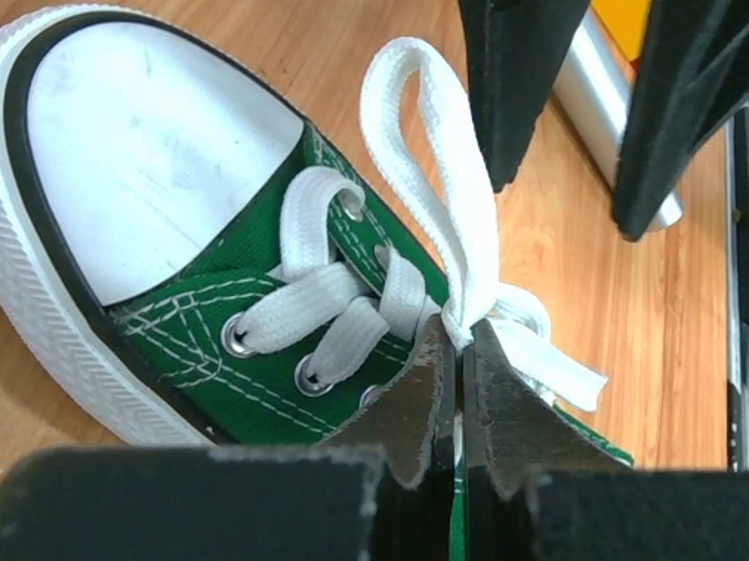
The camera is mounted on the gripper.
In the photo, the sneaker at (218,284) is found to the left of the gripper.
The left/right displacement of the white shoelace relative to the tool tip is 3.0cm left.
